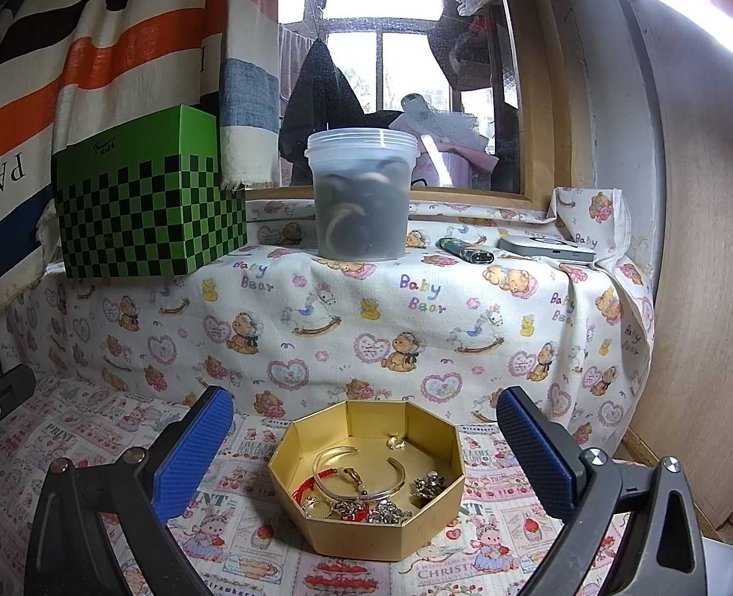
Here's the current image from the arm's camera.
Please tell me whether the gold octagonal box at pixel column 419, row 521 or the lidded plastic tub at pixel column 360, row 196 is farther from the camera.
the lidded plastic tub
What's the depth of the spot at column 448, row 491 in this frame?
14.3cm
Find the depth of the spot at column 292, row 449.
20.3cm
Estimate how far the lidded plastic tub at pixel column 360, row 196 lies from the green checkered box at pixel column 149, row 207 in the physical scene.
16.6cm
